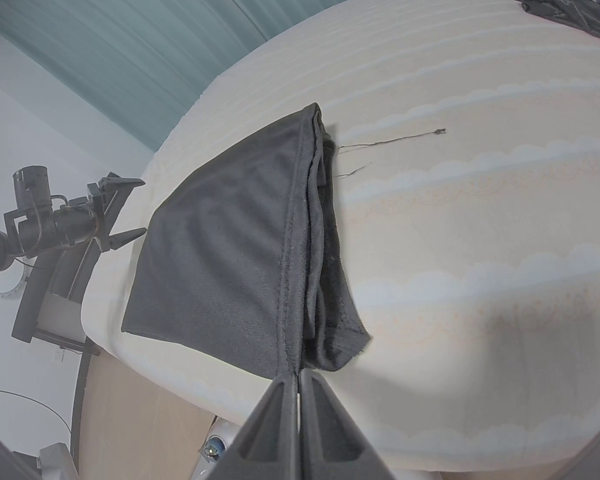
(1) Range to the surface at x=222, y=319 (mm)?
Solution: Roughly 149 mm.
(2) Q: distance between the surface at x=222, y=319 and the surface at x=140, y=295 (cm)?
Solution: Roughly 17.2 cm.
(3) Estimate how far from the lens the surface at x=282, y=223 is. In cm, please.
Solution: Roughly 15.6 cm.
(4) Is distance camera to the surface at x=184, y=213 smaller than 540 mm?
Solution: Yes.
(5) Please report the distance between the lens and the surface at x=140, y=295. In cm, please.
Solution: Roughly 24.0 cm.
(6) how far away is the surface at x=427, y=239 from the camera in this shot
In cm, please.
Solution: Roughly 11.5 cm.
